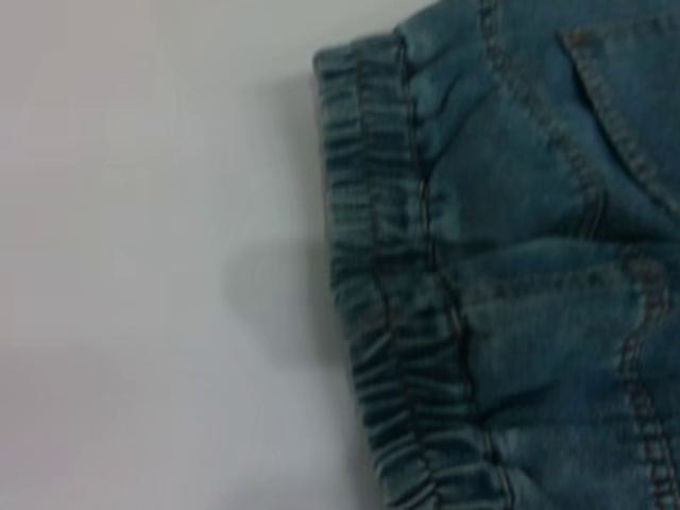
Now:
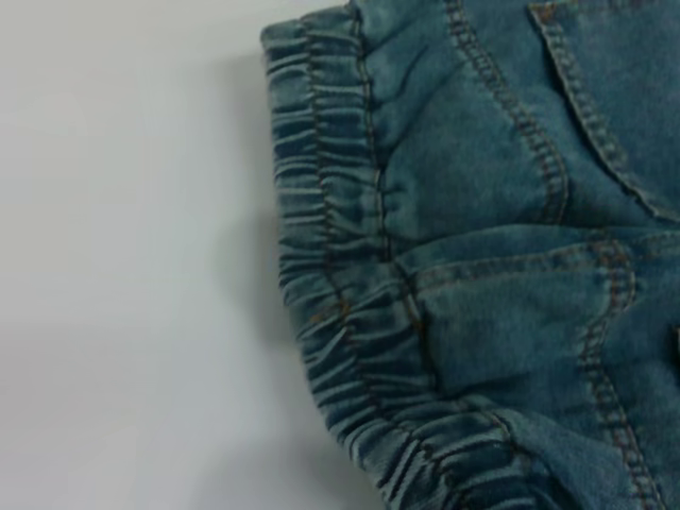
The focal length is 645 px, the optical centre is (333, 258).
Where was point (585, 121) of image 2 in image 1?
[615, 137]
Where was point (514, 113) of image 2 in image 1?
[549, 129]
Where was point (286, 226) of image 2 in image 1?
[337, 232]
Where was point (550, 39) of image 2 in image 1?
[580, 63]
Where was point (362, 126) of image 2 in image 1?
[407, 142]
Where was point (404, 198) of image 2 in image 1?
[447, 205]
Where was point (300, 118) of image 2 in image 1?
[349, 134]
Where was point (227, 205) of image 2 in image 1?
[283, 214]
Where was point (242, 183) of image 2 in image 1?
[296, 194]
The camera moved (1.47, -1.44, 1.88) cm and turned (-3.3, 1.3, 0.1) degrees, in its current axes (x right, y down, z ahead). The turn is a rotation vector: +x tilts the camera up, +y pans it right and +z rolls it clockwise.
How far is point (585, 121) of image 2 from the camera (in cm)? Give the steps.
Same point in image 1: (615, 137)
Lens distortion: small
Corrected for the turn = (615, 137) rotated by (3.3, -1.3, -0.1) degrees = (601, 99)
Disparity in y = 99 - 121 = -22 px
Pixels from centre = 99 - 258 = -159 px
Depth = (focal length * move down - pixels from centre * move ahead) / disparity = (645 * (-1.44) - (-159) * 1.88) / (-22) = (-928.8 - (-298.92)) / (-22) = -629.88 / (-22) = 28.6 cm
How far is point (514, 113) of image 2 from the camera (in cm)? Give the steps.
Same point in image 1: (549, 129)
Lens distortion: small
Corrected for the turn = (549, 129) rotated by (3.3, -1.3, -0.1) degrees = (535, 91)
Disparity in y = 91 - 113 = -22 px
Pixels from centre = 91 - 258 = -167 px
Depth = (focal length * move down - pixels from centre * move ahead) / disparity = (645 * (-1.44) - (-167) * 1.88) / (-22) = (-928.8 - (-313.96)) / (-22) = -614.84 / (-22) = 27.9 cm
